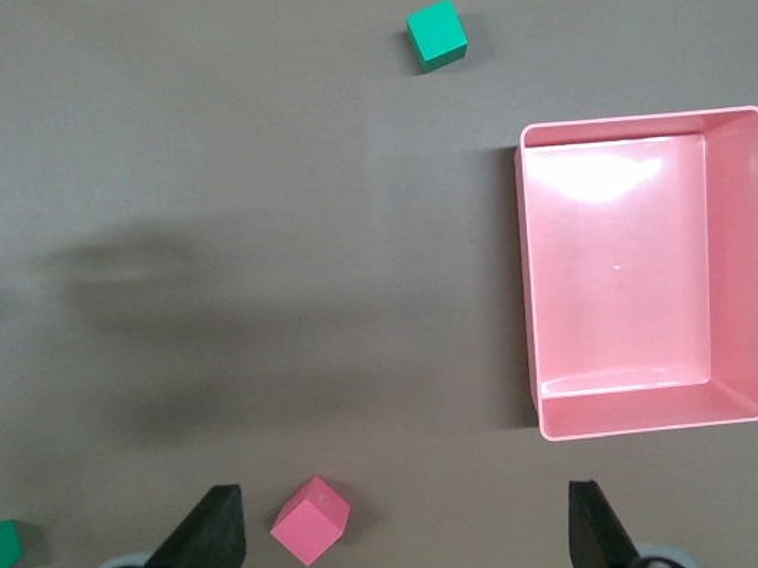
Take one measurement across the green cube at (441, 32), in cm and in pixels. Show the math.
Real size ≈ 5.1 cm
Endpoints: (414, 44), (460, 25)
Apparent size = √((460 − 414)² + (44 − 25)²) = 50 px
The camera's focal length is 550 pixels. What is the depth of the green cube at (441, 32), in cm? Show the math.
Depth = focal length × real size / apparent size = 550 × 5.1 / 50 = 56.1 cm
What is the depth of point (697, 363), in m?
0.667
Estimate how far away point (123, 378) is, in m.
0.656
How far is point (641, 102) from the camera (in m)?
0.626
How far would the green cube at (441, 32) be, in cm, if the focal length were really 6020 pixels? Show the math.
Depth = focal length × real size / apparent size = 6020 × 5.1 / 50 = 614.0 cm
